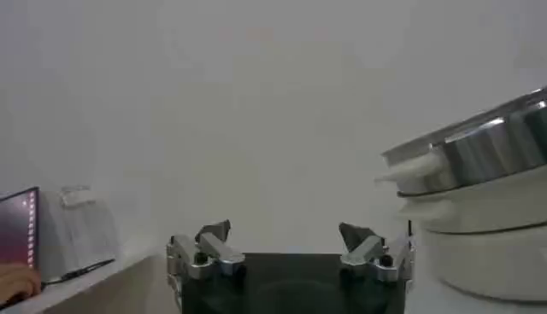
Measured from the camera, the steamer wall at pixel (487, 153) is 0.321 m away.
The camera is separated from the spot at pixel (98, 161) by 0.696 m.
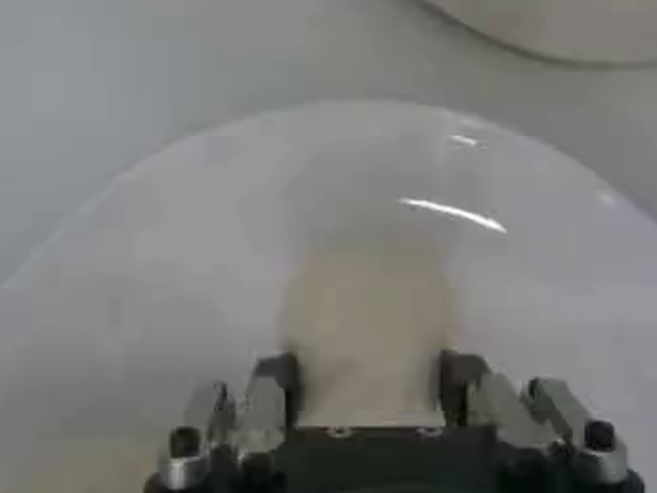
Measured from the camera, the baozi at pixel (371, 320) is 0.221 m away.
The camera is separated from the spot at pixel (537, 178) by 0.247 m.
